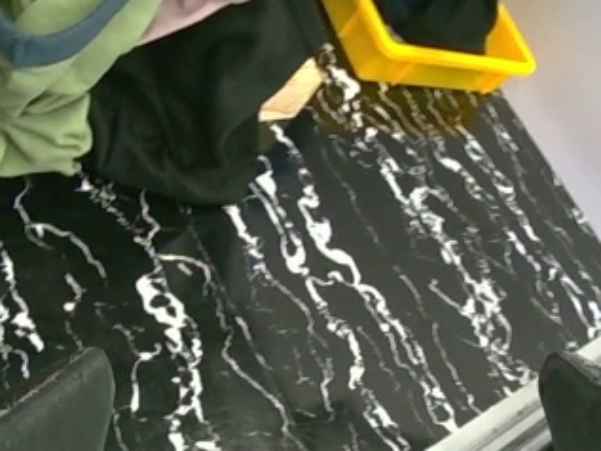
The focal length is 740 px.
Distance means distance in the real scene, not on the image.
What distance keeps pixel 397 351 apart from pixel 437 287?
94 millimetres

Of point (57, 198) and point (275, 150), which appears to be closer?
point (57, 198)

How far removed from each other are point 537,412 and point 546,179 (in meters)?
0.328

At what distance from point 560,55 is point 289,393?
578 mm

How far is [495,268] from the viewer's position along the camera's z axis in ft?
2.402

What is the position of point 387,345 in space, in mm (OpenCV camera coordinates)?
(72, 100, 603)

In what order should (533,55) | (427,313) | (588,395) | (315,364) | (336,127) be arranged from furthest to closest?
(533,55) → (336,127) → (427,313) → (315,364) → (588,395)

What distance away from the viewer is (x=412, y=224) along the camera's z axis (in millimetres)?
701

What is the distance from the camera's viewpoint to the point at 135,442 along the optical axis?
45.3cm

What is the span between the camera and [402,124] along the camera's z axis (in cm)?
77.8

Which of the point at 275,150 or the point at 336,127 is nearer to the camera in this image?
the point at 275,150

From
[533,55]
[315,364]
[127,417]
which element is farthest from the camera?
[533,55]

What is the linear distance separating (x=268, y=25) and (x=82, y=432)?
0.358 metres

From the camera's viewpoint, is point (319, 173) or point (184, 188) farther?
point (319, 173)

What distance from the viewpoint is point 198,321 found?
524 millimetres

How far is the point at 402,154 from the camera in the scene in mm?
752

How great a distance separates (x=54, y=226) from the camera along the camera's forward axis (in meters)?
0.507

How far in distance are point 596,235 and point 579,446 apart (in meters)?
0.804

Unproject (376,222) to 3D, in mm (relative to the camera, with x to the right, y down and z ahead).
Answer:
(70, -2, 677)

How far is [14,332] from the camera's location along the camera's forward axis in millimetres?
455

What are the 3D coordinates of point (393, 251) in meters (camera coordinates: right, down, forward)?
(0.085, 0.024, 0.668)

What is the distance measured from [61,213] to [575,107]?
2.058 feet

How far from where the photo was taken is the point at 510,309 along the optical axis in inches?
27.95
